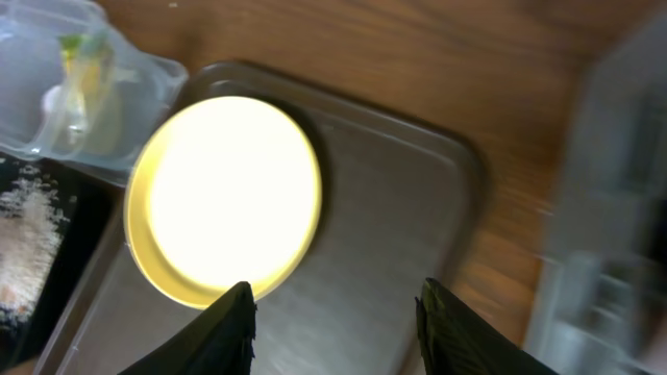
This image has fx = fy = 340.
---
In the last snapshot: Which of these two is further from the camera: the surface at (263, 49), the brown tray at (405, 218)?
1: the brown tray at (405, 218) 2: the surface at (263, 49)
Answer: 2
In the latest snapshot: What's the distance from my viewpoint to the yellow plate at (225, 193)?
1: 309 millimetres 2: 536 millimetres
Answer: 1
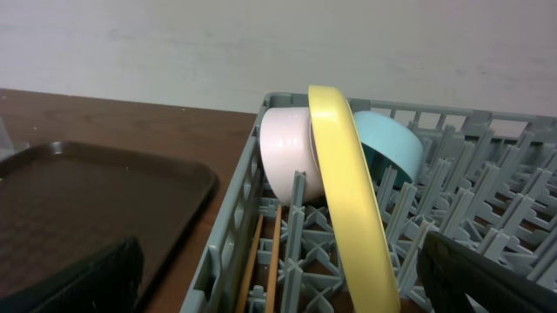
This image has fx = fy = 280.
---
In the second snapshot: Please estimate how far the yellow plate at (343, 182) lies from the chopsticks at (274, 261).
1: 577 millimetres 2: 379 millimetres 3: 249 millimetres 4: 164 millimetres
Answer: 4
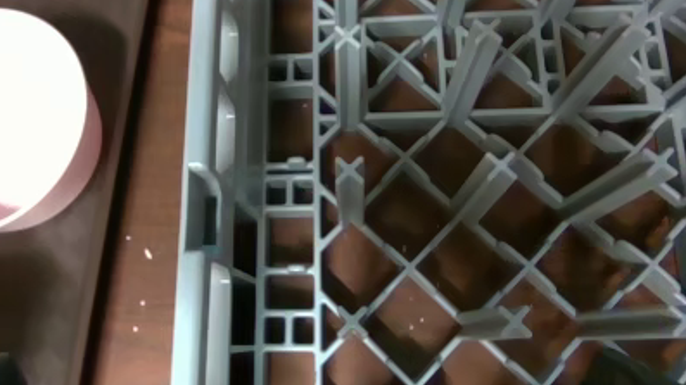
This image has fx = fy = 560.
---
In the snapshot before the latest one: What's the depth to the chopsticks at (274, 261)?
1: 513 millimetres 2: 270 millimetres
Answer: 2
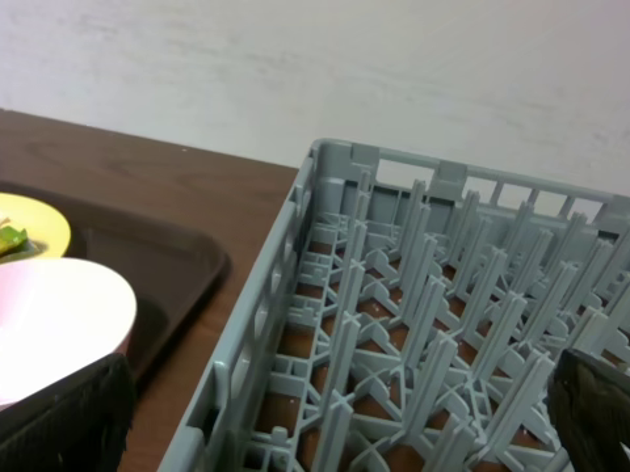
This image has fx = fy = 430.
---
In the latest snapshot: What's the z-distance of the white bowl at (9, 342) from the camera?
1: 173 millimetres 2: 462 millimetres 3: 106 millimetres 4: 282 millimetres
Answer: 4
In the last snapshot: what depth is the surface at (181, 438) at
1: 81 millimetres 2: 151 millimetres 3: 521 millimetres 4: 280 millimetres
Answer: 2
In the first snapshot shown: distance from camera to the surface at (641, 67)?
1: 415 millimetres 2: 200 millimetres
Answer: 2
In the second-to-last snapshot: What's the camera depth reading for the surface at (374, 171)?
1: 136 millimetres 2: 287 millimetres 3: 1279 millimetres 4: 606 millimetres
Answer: 2
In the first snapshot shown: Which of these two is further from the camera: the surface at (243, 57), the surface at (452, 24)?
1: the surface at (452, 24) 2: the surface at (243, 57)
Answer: 2
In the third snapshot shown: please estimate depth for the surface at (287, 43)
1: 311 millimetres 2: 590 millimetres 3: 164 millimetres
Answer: 1
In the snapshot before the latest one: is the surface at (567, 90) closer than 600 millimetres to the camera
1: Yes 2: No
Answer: 1
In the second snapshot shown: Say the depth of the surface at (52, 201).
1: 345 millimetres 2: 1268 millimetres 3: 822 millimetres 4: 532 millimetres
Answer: 1
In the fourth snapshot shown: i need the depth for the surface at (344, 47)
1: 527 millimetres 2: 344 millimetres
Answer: 1
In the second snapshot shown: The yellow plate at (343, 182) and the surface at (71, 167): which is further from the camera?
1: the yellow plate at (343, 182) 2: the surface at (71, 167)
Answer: 2
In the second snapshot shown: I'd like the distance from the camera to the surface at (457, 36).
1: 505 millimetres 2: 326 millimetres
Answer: 1
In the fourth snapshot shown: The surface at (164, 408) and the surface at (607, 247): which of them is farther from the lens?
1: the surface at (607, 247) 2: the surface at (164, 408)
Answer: 1
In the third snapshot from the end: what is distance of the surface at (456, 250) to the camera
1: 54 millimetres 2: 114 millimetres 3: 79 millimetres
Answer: 3
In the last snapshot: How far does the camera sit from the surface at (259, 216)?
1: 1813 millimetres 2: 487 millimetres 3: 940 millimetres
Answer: 2
